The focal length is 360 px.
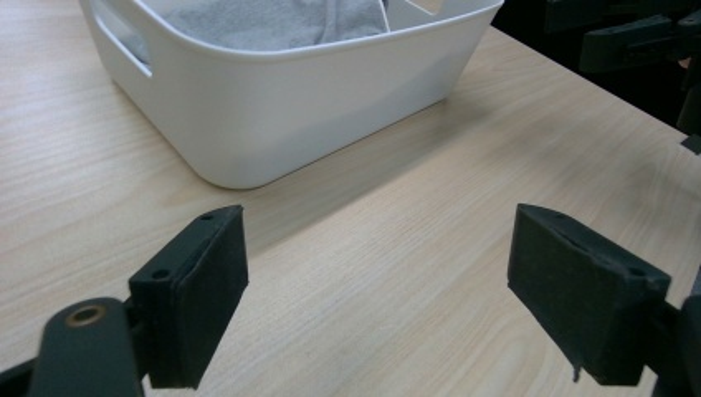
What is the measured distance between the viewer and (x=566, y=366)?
0.191m

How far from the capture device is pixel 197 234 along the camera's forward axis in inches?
3.11

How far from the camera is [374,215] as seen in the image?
23.0cm

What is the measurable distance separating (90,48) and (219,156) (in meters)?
0.189

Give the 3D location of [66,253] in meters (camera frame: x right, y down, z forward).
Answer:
(-0.135, 0.026, 0.170)

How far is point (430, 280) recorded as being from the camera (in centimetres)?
20.8

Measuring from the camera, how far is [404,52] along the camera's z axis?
214 millimetres

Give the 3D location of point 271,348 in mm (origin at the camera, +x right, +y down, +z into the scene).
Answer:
(-36, 68, 163)

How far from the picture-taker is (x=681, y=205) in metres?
0.317

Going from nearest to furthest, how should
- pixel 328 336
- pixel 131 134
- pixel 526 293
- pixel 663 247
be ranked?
pixel 526 293, pixel 328 336, pixel 131 134, pixel 663 247

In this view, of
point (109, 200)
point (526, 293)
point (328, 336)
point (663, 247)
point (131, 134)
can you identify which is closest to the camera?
point (526, 293)

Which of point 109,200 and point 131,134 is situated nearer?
point 109,200

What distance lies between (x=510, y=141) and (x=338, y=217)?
196mm

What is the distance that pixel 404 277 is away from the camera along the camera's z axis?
20.5cm

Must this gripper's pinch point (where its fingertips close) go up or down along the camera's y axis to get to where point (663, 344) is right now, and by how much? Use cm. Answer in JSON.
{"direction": "down", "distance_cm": 1.8}

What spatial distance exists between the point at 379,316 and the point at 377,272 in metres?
0.026

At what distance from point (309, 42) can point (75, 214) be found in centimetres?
19.2

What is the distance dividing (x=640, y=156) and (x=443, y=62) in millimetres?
252

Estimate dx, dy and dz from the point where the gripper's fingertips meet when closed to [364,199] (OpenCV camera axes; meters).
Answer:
(0.000, -0.007, 0.123)

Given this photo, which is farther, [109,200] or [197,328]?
[109,200]

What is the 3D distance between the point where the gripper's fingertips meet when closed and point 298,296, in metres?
0.089

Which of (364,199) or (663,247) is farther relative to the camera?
(663,247)

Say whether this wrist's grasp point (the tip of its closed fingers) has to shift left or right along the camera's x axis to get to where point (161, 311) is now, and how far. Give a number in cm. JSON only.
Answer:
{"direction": "left", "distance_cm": 4.3}

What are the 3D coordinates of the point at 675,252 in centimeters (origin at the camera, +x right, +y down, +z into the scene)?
(25.1, 4.1, 27.5)

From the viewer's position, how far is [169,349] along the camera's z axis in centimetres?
6.5

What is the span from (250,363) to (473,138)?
0.254 m

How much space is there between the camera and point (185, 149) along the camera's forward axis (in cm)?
20.7
